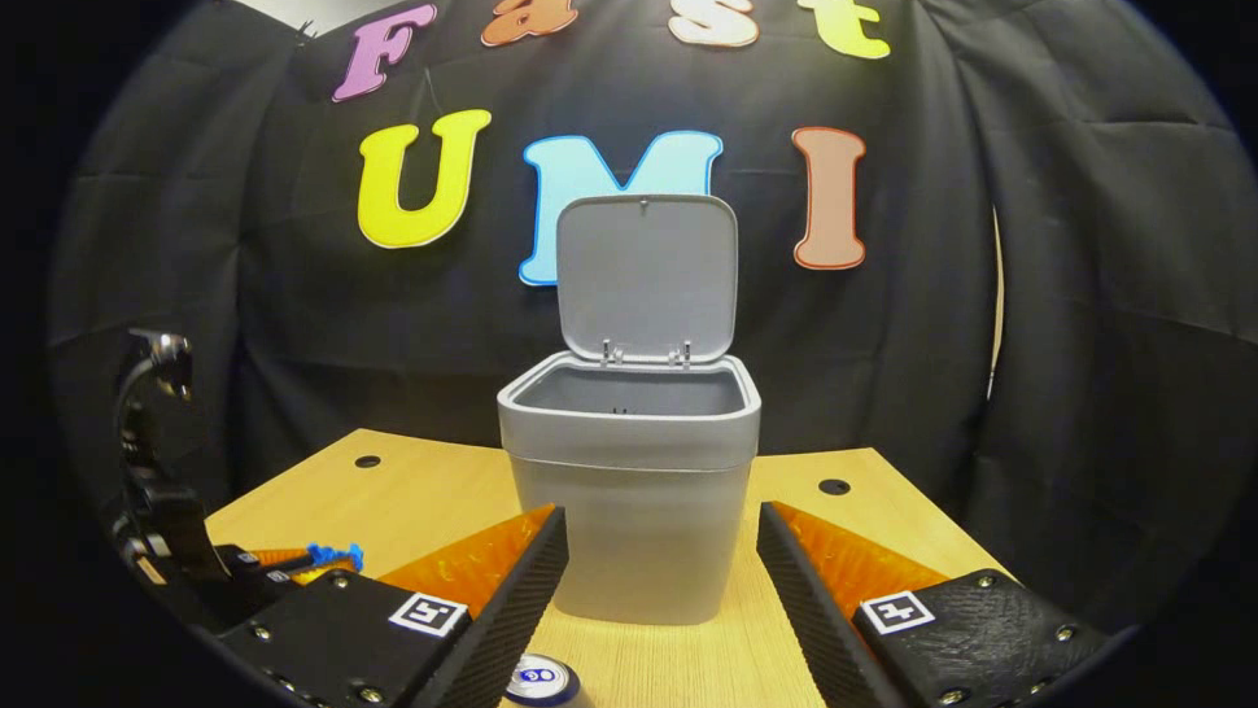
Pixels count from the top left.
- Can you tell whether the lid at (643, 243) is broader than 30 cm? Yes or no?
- no
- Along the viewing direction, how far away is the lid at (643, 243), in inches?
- 16.3 in
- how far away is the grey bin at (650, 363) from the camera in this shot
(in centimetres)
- 45.6 cm
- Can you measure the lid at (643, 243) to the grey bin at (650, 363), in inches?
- 5.9 in
